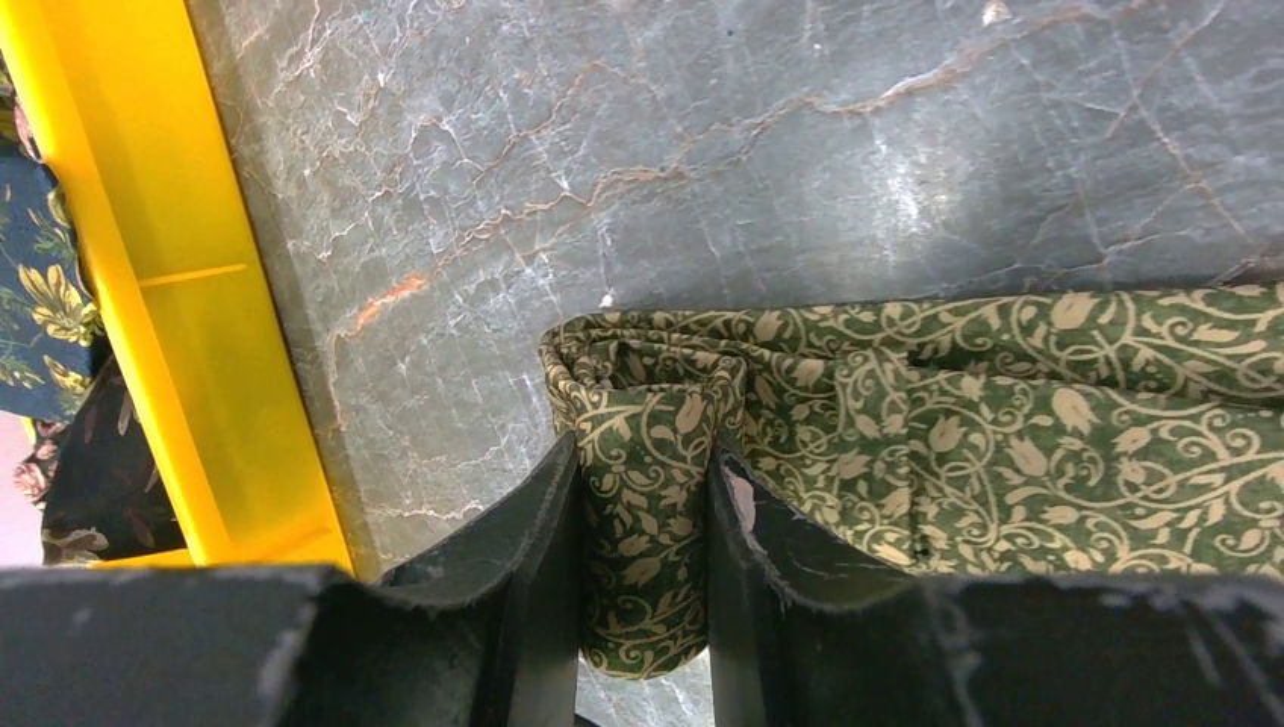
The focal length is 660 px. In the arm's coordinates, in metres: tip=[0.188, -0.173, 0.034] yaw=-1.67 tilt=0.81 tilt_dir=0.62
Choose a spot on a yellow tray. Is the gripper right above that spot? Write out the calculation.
Yellow tray: at (100, 56)
Going straight down, the gripper lands at: (702, 411)
Error right in the picture ≈ -0.227 m
Error up in the picture ≈ 0.099 m
Picture right, in the arm's axes = (cos(yaw), sin(yaw)) = (cos(-1.67), sin(-1.67)) = (-0.099, -0.995)
Picture up, in the arm's axes = (-sin(yaw), cos(yaw)) = (0.995, -0.099)
Move = error right × picture right + error up × picture up = -0.227 × (-0.099, -0.995) + 0.099 × (0.995, -0.099) = (0.121, 0.216) m
Target = tip + move = (0.188, -0.173) + (0.121, 0.216) = (0.309, 0.043) m
Distance to move = √(0.121² + 0.216²) = 0.248 m
Lined up (within 0.02 m)? 0.248 ≥ 0.02, so no
